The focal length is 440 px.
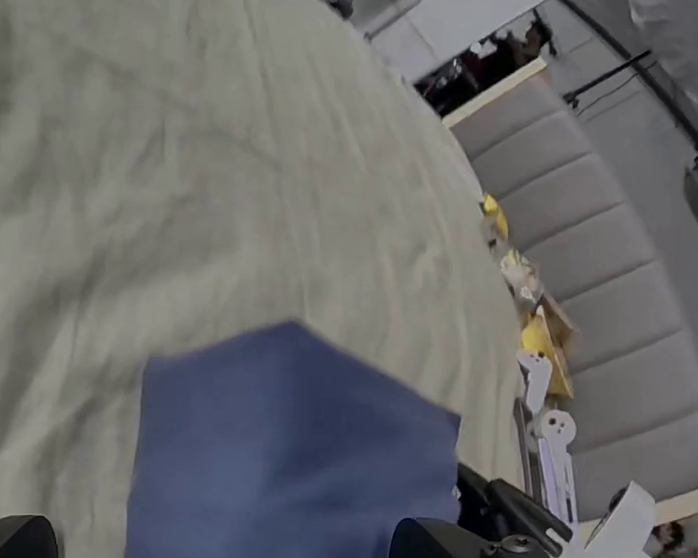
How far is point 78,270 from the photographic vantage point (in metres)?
0.124

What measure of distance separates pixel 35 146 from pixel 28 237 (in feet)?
0.135

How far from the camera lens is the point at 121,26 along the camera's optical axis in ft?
0.674

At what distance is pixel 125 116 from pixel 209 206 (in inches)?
2.32

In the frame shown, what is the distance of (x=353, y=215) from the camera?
0.343 m

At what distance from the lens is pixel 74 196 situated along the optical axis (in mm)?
133

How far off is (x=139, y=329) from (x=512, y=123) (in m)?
1.241

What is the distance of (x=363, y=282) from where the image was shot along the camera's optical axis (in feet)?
0.992

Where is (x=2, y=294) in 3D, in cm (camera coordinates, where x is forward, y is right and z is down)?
(9.8, -9.8, 0.2)

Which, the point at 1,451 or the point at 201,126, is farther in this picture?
the point at 201,126

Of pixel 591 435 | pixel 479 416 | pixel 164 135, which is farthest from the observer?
pixel 591 435

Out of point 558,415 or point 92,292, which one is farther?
point 558,415

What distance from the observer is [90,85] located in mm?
164

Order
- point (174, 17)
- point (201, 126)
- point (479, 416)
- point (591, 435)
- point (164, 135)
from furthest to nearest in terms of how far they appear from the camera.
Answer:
point (591, 435) → point (479, 416) → point (174, 17) → point (201, 126) → point (164, 135)

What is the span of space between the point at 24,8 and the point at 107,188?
0.388ft

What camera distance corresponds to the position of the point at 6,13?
136 mm

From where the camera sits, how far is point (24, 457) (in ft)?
0.278

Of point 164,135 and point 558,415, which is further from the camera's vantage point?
point 558,415

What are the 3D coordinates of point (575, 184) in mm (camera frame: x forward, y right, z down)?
(1001, 568, -236)

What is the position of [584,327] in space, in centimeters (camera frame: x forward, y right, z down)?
(89.7, 52.7, 9.1)

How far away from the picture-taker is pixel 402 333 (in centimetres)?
32.2

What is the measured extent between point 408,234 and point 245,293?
0.910 ft

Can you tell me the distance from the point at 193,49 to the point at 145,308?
208 mm
